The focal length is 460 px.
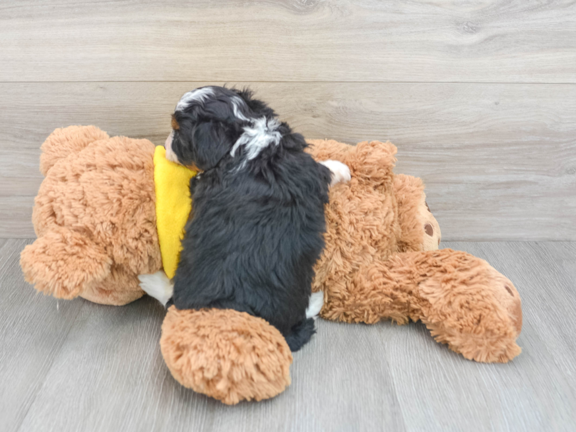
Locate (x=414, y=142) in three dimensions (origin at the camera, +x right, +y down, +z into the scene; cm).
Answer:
(26, -15, 96)

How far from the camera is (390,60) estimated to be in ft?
2.92

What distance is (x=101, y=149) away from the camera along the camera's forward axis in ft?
2.47

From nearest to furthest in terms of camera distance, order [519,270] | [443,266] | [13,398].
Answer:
[13,398] → [443,266] → [519,270]

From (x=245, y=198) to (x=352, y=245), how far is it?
22cm

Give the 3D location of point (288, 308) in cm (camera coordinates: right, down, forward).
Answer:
(0, 14, 69)

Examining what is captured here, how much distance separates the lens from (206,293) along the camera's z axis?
2.17ft

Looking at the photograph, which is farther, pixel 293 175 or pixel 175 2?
pixel 175 2

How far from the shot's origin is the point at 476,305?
2.35 feet

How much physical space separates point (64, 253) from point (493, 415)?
647 mm

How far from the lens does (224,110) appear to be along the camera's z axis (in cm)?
65

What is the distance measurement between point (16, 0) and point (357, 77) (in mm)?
645

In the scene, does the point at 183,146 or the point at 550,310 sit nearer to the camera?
the point at 183,146

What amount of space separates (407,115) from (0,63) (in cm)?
80

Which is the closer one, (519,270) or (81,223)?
(81,223)

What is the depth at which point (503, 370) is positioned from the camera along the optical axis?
0.72 m

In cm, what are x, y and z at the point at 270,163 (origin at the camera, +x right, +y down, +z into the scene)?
(-2, -8, 66)

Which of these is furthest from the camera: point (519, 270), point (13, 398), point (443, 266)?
point (519, 270)

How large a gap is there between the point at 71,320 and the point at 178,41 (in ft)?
1.79

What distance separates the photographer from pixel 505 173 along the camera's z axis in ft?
3.31

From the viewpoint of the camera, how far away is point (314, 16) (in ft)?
2.77

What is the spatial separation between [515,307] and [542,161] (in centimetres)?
42

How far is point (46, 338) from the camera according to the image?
772mm
